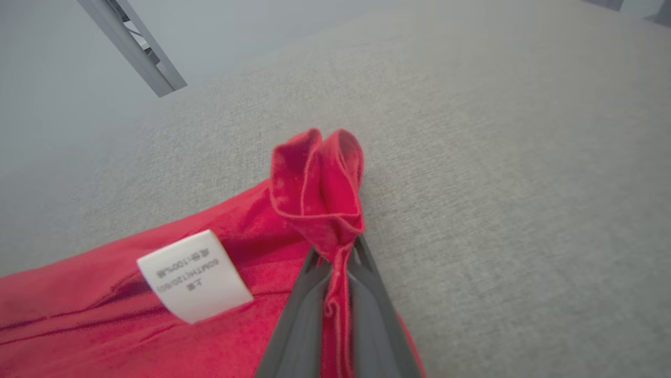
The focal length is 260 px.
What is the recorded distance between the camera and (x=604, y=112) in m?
0.121

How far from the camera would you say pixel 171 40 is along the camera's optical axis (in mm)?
511

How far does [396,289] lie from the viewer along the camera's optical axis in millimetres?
96

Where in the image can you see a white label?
(193, 275)

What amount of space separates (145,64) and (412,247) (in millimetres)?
688

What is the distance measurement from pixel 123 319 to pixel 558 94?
24.0 centimetres

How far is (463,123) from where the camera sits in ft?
0.452

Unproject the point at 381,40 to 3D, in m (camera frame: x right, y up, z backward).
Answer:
(0.042, 0.150, -0.227)

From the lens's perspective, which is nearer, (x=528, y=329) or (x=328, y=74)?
(x=528, y=329)

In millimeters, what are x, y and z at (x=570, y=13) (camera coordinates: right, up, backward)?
(184, 153, -189)

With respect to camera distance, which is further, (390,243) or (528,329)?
(390,243)

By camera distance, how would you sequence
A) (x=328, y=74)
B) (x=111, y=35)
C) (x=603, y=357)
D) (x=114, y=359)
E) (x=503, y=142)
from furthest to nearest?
1. (x=111, y=35)
2. (x=328, y=74)
3. (x=503, y=142)
4. (x=114, y=359)
5. (x=603, y=357)

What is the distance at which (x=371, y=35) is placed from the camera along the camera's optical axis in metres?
0.242

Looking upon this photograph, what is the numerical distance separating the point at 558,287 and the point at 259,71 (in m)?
0.278

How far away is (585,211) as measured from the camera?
9.5cm

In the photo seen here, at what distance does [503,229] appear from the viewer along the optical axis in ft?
0.326

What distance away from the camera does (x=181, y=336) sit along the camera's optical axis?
3.92 inches
